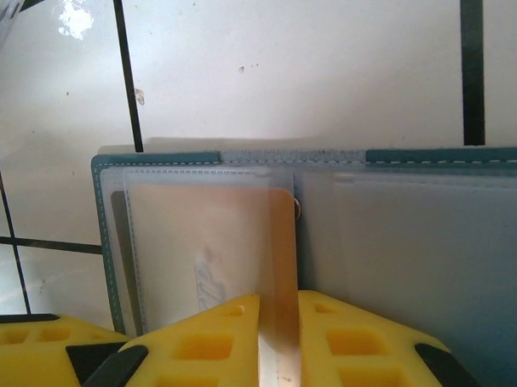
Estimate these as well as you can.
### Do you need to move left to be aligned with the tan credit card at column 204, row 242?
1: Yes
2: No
1: Yes

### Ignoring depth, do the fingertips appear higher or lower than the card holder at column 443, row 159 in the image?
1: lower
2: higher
1: lower

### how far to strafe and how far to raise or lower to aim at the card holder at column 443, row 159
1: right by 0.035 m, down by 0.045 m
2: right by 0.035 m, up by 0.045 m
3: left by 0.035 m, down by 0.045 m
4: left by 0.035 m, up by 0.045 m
2: right by 0.035 m, up by 0.045 m

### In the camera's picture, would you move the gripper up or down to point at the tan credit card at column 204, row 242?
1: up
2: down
1: up

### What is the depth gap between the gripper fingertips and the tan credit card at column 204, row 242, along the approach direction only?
0.009 m.

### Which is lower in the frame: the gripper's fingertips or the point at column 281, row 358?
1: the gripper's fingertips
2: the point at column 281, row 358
2: the point at column 281, row 358

